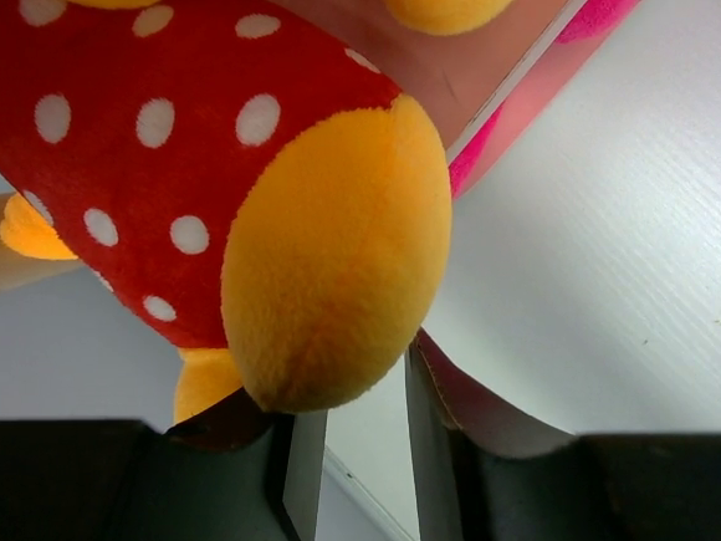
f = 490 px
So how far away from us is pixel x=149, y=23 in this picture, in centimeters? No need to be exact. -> Roughly 9 centimeters
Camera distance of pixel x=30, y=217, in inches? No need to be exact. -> Roughly 5 inches
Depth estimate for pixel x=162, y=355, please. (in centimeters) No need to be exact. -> Roughly 48 centimeters
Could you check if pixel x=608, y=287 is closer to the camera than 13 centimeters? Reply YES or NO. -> NO
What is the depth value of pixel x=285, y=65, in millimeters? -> Roughly 80 millimeters
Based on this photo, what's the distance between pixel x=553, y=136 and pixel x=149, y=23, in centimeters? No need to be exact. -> Roughly 25 centimeters
